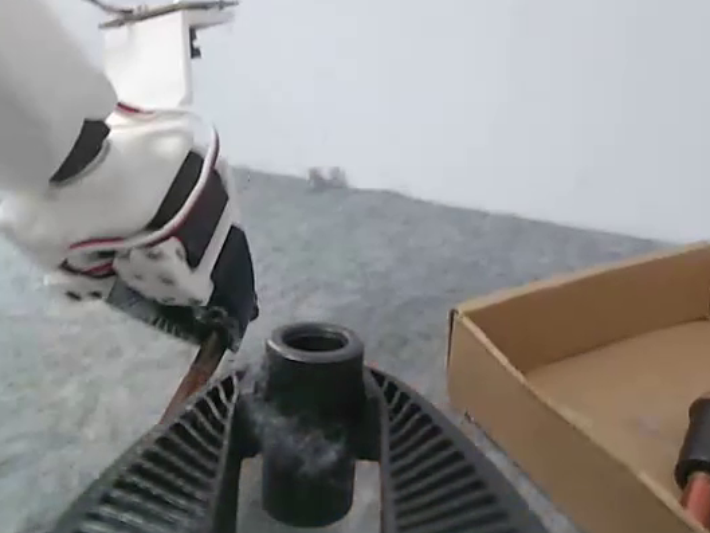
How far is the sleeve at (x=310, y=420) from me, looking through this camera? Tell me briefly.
In this image, the depth of the sleeve at (x=310, y=420) is roughly 10.8 centimeters.
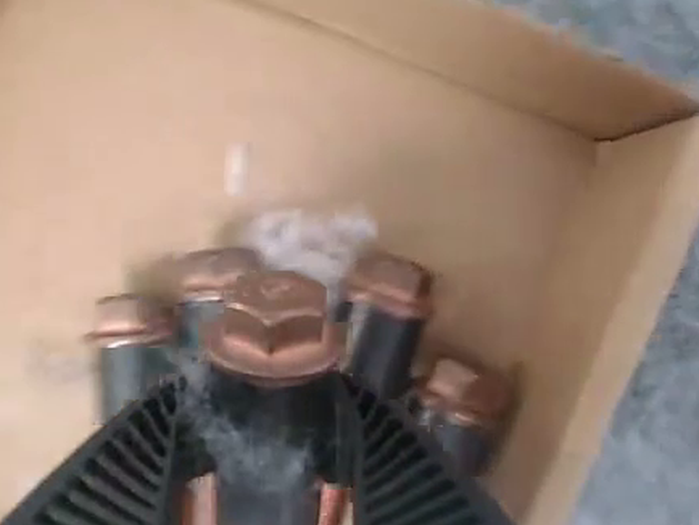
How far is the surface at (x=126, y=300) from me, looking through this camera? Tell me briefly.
In this image, the depth of the surface at (x=126, y=300) is roughly 15.4 centimeters.
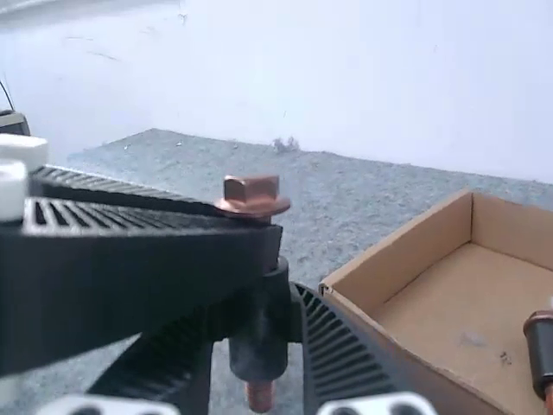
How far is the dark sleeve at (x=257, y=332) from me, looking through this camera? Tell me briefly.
In this image, the depth of the dark sleeve at (x=257, y=332) is roughly 11.3 centimeters.
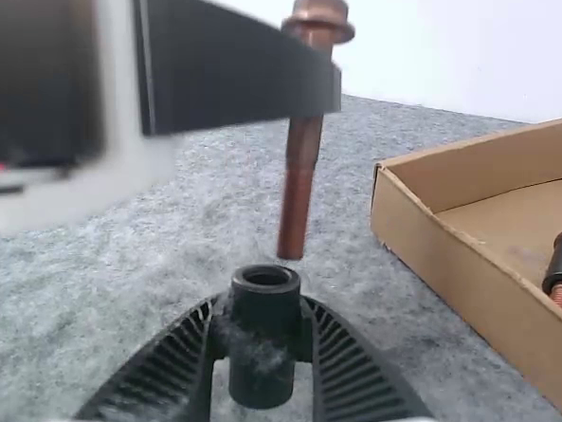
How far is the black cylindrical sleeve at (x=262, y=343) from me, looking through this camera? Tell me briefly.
In this image, the depth of the black cylindrical sleeve at (x=262, y=343) is roughly 10.6 centimeters.
